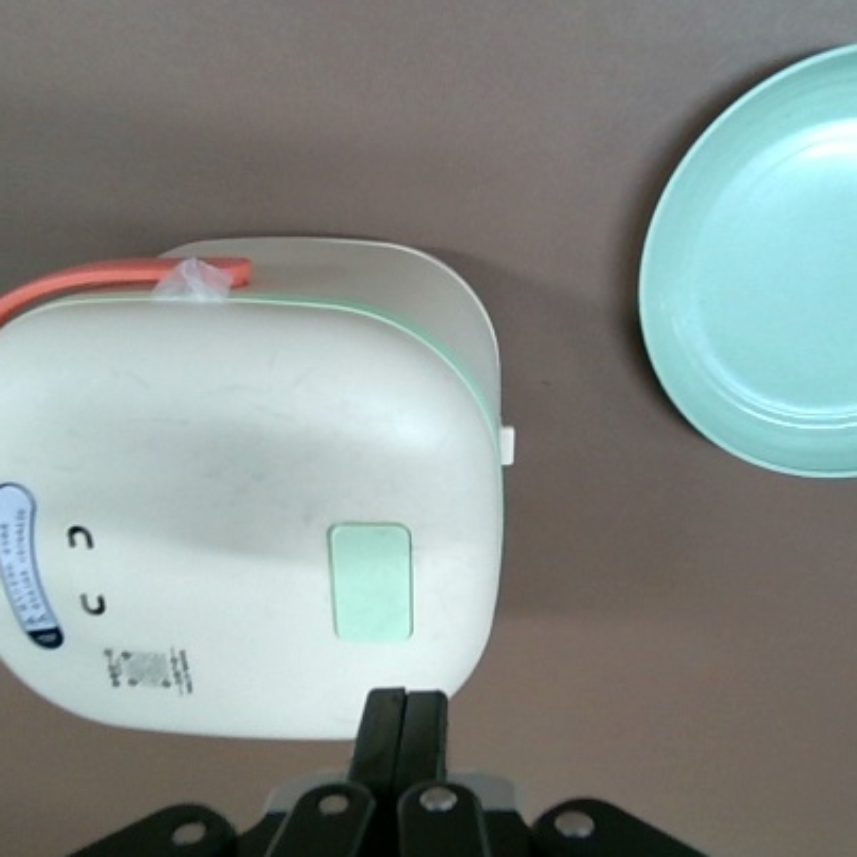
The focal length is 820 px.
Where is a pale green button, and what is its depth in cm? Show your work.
Location: (367, 553)
Edge pixels: (332, 584), (409, 582)
Span in pixels = √((409 − 332)² + (584 − 582)²) = 77 px
Actual span ≈ 2.4 cm
Depth = focal length × actual span / span in pixels = 820 × 2.4 / 77 = 25.6 cm
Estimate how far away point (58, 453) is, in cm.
24.9
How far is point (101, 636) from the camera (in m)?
0.28
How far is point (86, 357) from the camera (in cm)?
24.3
